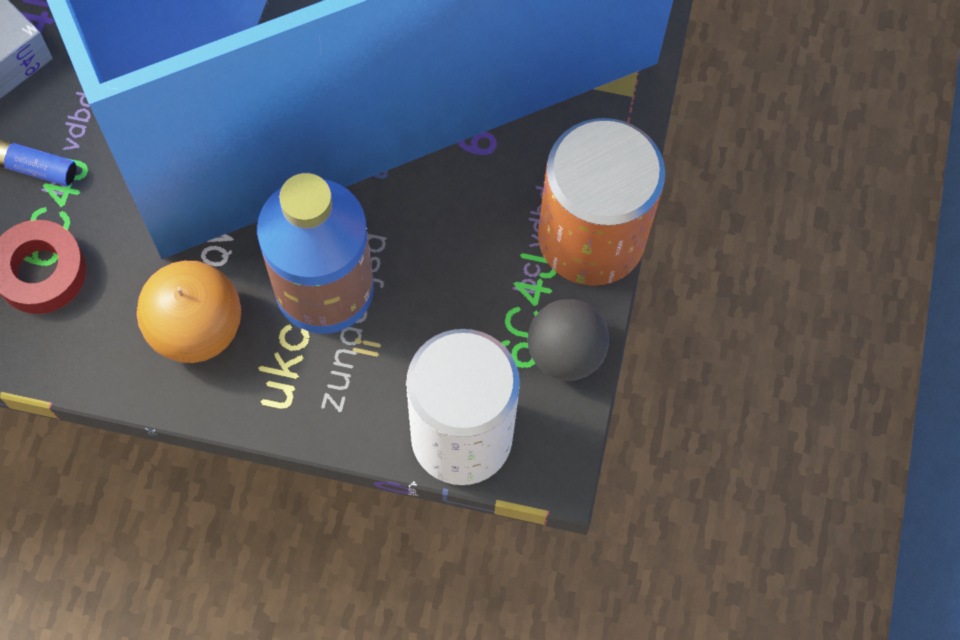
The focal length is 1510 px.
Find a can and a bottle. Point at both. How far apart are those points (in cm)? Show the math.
Can: at (462, 405), depth ≈ 87.2 cm
Bottle: at (317, 253), depth ≈ 91.2 cm
Difference across the image ≈ 12.6 cm
Depth difference = 91.2 - 87.2 = 4.0 cm
Distance = sqrt(difference across the image^2 + depth difference^2) = sqrt(12.6^2 + 4.0^2) = 13.2 cm
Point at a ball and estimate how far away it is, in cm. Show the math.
Location: (568, 339)
Edge pixels: (568, 299), (568, 380)
Span in the image = 380 - 299 = 81 px
Real span ≈ 5.2 cm
Distance = focal length * real span / span in the image = 1510 * 5.2 / 81 = 96.9 cm
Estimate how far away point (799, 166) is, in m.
1.785
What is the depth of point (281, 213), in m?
0.908
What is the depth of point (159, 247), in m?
1.015
